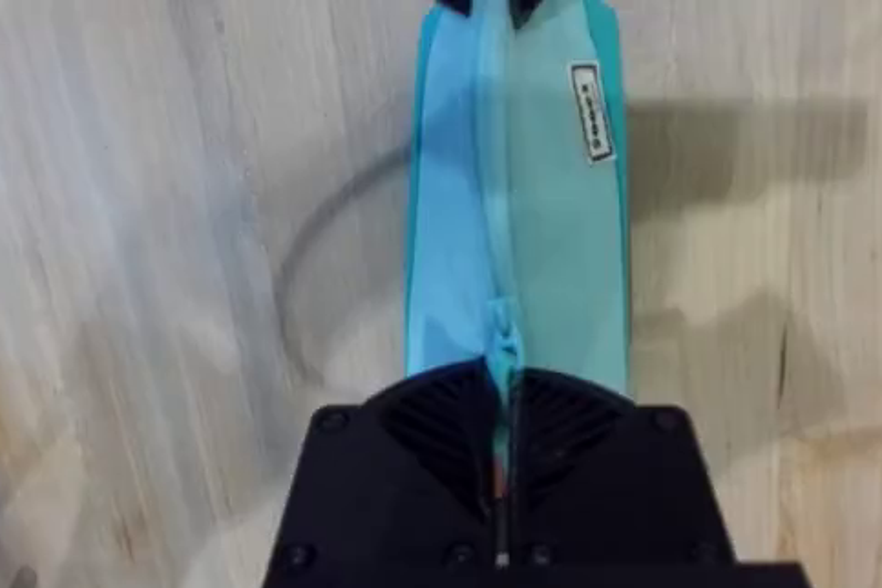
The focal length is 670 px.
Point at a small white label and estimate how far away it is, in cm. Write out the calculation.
Pixel: (583, 72)
Edge pixels: (582, 63), (602, 162)
Size in the image = sqrt((602 - 582)^2 + (162 - 63)^2) = 101 px
Actual size ≈ 3.3 cm
Distance from the camera = focal length * actual size / size in the image = 670 * 3.3 / 101 = 21.9 cm
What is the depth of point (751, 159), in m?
0.270
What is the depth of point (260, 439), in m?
0.333
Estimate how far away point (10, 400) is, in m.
0.341
